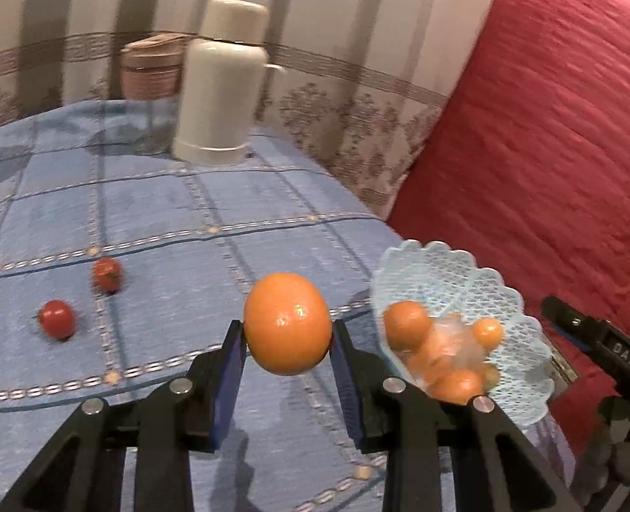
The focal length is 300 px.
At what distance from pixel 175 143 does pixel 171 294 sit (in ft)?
0.900

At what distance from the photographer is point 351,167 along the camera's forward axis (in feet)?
2.842

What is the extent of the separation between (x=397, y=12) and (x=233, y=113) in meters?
0.616

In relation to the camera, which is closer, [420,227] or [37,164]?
[37,164]

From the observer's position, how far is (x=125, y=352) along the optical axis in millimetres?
176

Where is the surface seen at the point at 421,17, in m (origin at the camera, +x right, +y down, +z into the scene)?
(0.338, -0.695, 0.645)

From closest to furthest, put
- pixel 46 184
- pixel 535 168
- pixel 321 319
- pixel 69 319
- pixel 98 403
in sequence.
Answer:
pixel 98 403 < pixel 321 319 < pixel 69 319 < pixel 46 184 < pixel 535 168

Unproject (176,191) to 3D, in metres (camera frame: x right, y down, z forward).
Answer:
(-0.162, -0.076, 0.325)

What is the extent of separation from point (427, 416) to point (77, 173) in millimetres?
432

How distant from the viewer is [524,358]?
0.825ft

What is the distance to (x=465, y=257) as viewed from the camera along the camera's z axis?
31.6cm

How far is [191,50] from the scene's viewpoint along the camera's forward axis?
0.307 meters

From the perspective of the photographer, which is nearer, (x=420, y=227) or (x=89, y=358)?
(x=89, y=358)

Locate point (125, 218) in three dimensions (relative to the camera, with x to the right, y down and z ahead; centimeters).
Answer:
(-19.6, -3.9, 26.7)

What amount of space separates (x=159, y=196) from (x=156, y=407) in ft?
0.988

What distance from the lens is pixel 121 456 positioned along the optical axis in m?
0.057

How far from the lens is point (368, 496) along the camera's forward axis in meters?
0.148

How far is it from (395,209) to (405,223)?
0.072m

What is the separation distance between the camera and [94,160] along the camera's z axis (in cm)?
32.7

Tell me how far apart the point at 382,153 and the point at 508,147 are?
465mm

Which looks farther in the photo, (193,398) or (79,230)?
(79,230)

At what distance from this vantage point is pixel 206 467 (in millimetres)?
140

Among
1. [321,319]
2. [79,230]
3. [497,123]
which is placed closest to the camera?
[321,319]
